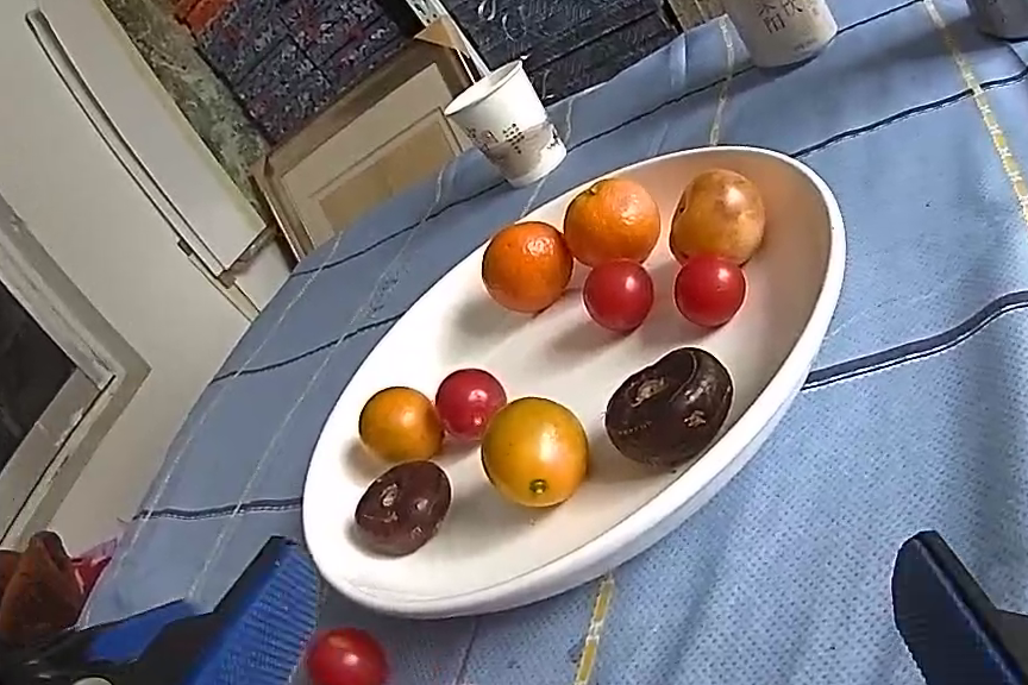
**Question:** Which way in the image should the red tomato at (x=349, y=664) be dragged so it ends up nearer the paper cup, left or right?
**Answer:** right

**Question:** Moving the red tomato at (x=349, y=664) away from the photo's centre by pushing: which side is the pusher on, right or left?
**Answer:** right

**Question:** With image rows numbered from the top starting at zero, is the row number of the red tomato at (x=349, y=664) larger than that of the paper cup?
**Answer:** yes

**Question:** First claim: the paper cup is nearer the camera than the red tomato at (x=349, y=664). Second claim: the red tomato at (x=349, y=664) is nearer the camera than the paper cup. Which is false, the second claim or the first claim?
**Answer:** the first claim

